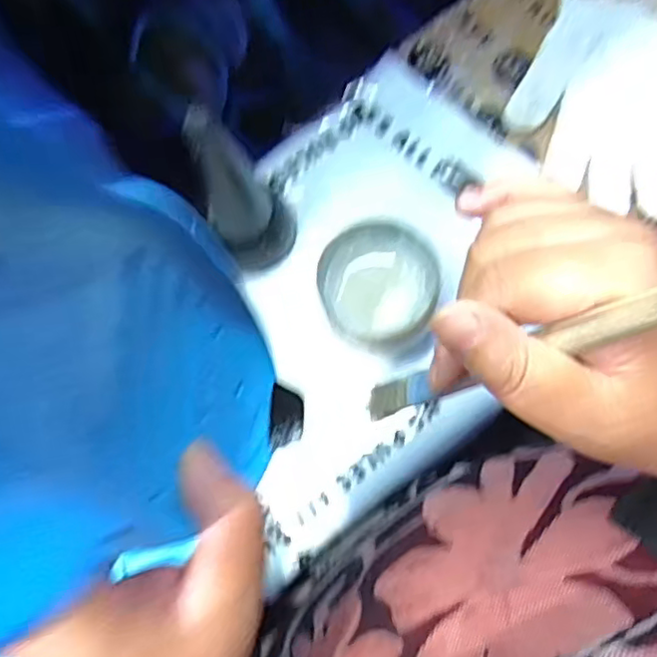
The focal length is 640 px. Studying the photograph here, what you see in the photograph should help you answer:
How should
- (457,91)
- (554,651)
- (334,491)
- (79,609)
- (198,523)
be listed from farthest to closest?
(457,91) > (334,491) > (554,651) > (198,523) > (79,609)

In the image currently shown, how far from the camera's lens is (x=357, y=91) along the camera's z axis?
0.524 metres

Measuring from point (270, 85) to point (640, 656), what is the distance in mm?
509

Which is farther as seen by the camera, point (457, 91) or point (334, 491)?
point (457, 91)

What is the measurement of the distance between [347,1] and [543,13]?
177 mm

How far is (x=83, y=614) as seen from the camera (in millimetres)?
171

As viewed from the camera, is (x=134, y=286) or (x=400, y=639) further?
(x=400, y=639)

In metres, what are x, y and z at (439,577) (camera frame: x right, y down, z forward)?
(0.049, 0.110, 0.269)

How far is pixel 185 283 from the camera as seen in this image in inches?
7.89

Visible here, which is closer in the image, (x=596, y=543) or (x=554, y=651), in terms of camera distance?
(x=554, y=651)

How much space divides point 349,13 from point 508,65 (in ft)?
0.555

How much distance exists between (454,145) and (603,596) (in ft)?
1.193

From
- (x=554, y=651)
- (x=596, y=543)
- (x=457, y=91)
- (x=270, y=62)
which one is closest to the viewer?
(x=554, y=651)

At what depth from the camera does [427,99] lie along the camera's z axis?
51.3 cm

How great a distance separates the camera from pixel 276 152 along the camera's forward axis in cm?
50.5

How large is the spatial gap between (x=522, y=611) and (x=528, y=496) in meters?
0.060

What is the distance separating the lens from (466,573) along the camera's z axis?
10.33 inches

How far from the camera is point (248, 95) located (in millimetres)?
551

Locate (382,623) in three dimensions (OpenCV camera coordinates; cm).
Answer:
(2.4, 13.1, 27.1)

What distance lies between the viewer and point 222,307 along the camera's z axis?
8.87 inches

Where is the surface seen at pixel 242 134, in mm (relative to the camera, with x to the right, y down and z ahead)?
(-64, -149, 527)

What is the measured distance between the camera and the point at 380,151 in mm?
506

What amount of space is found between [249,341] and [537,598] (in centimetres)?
15.2
